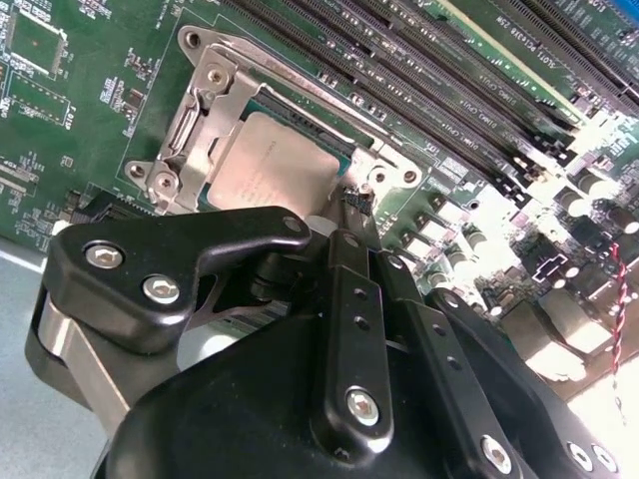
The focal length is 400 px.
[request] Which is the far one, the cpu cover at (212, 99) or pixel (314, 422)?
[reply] the cpu cover at (212, 99)
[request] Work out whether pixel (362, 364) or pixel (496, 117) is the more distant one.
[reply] pixel (496, 117)
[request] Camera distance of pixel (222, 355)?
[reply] about 0.071 meters
